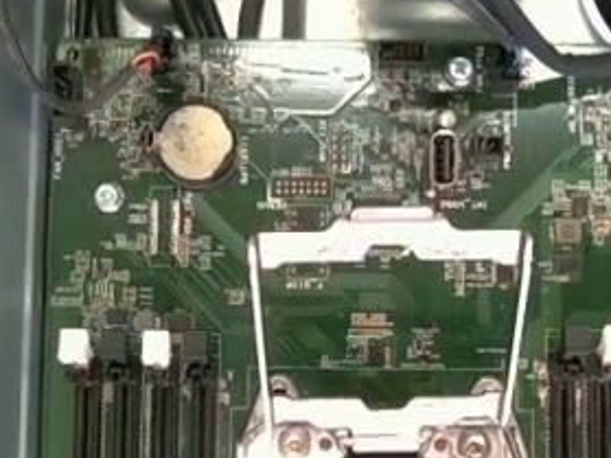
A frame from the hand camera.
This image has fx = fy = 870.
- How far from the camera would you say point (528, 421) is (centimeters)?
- 22.5 centimeters
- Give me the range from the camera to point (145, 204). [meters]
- 0.236 meters
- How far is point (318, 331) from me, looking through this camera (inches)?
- 9.1 inches
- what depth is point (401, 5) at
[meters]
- 0.255 meters
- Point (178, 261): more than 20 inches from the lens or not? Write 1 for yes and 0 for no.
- 0
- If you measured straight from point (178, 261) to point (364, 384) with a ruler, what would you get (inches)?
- 2.3 inches
